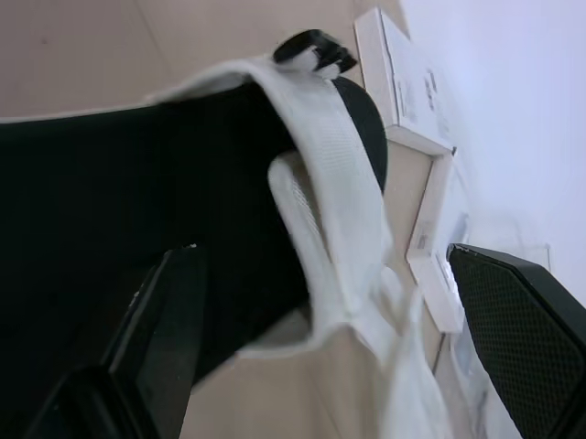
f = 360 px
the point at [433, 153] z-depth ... 15.0 inches
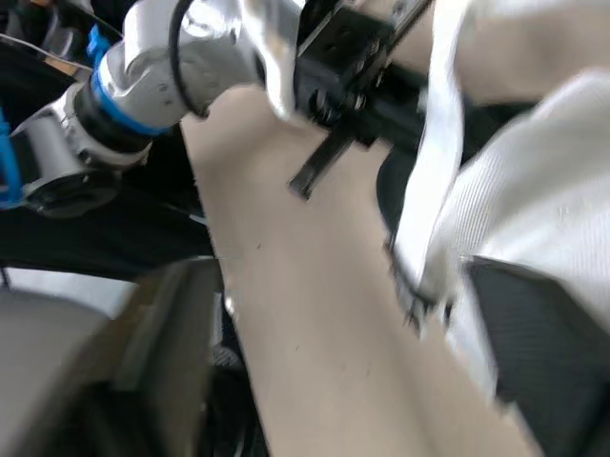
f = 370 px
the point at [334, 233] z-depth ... 8.8 inches
